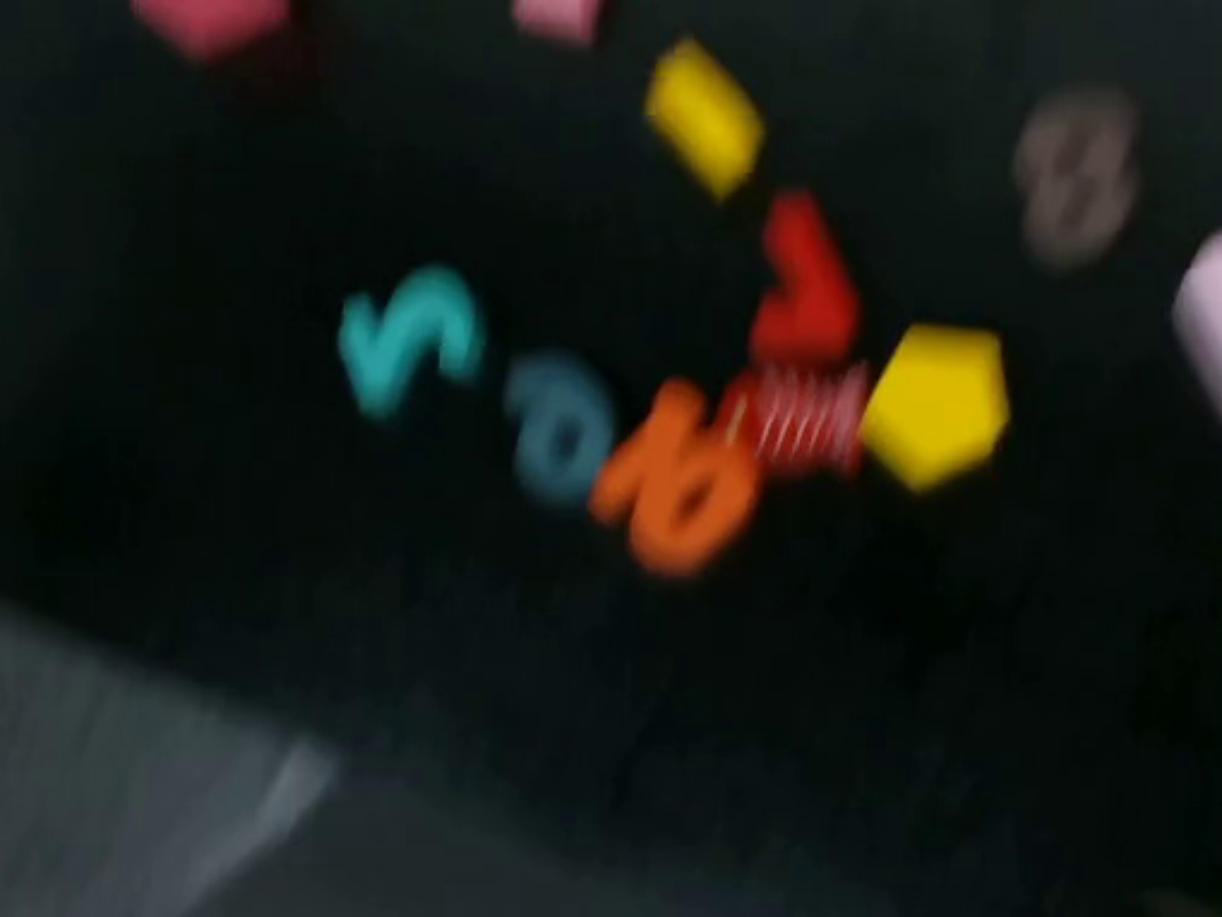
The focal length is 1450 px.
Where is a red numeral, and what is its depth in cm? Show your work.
Position in the image: (810, 282)
Edges: (799, 371), (820, 211)
Size in pixels = √((820 − 799)² + (371 − 211)²) = 161 px
True size ≈ 4.3 cm
Distance from the camera = focal length × true size ÷ size in pixels = 1450 × 4.3 ÷ 161 = 38.7 cm
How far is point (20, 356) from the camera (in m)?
0.456
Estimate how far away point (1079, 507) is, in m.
0.365
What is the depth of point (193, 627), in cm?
43.6
